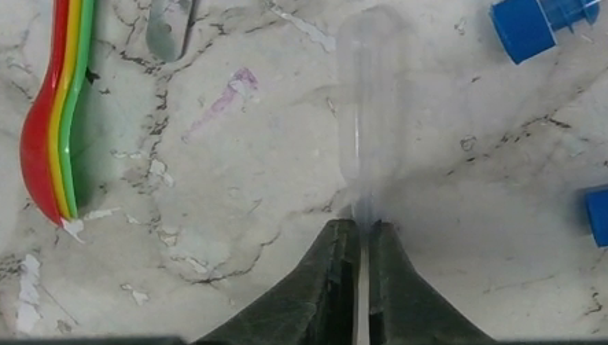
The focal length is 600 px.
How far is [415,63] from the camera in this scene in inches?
5.09

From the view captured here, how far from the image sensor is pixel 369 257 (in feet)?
0.445

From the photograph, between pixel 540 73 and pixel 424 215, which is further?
pixel 424 215

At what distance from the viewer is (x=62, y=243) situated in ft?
0.586

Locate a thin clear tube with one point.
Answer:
(368, 88)

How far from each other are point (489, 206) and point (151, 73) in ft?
0.285

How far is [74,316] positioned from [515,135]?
14.1 centimetres

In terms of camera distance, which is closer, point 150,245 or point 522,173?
point 522,173

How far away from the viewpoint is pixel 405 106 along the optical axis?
0.440 ft

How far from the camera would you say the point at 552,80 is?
123mm

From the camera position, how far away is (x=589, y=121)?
12.4 cm

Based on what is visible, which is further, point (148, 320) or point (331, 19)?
point (148, 320)

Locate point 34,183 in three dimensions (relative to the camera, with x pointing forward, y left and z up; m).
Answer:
(0.156, 0.065, -0.003)

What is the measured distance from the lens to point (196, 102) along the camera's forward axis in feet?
0.485

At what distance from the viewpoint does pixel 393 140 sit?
138 mm

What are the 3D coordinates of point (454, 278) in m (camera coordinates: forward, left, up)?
(0.150, -0.039, -0.027)

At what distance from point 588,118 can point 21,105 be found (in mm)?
139

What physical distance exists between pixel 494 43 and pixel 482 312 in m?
0.072

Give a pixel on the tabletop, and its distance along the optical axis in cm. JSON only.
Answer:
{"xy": [254, 186], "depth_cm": 15.4}
